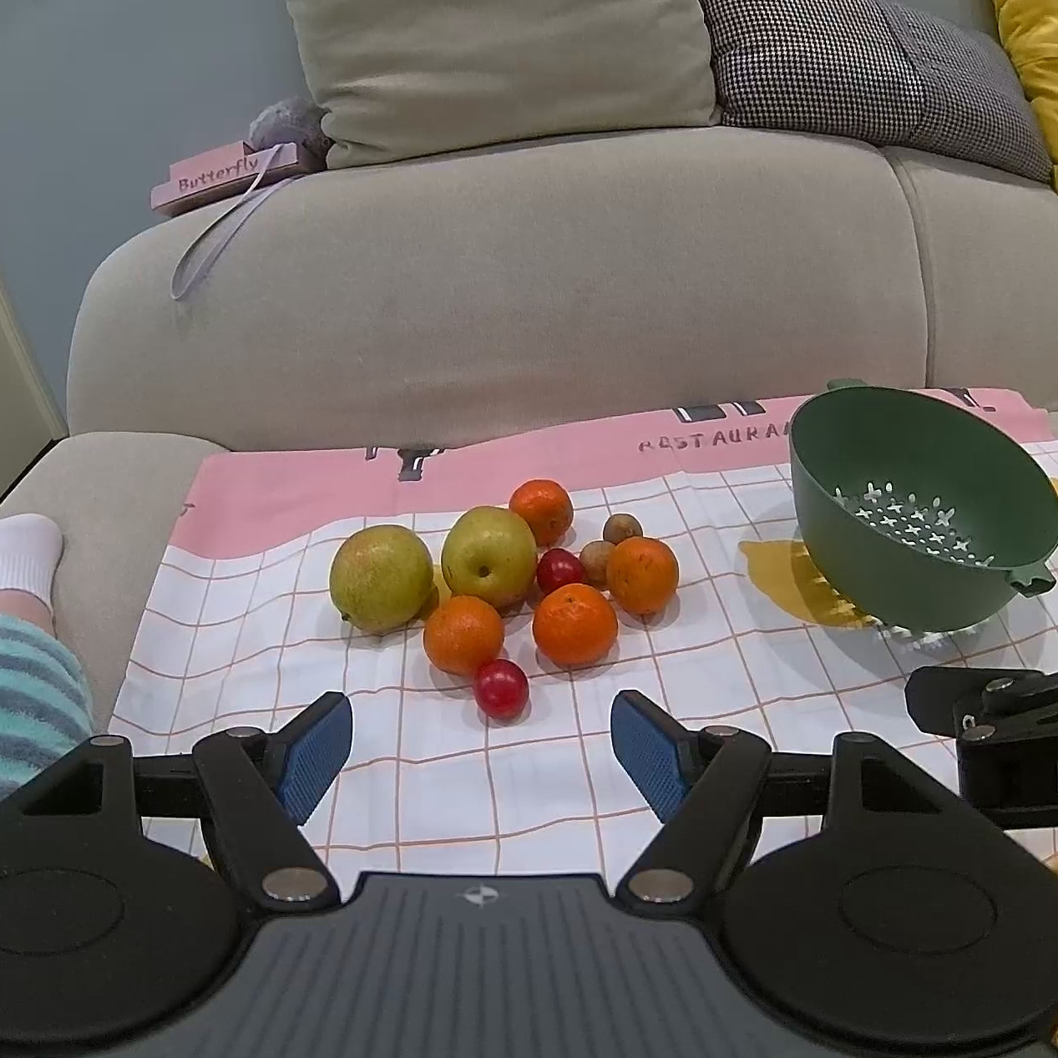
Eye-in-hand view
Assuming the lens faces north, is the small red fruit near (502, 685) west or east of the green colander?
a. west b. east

a.

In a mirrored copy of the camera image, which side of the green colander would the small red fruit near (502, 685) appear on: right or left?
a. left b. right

b.

